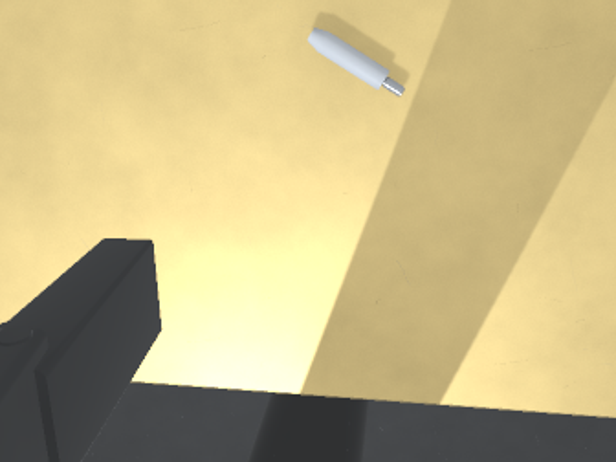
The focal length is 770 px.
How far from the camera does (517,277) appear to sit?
40.7 cm

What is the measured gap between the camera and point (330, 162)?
401 millimetres

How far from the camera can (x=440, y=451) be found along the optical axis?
149.8 cm

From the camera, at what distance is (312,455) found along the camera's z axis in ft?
1.823

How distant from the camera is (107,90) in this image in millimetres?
404

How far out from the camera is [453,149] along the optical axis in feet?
1.279

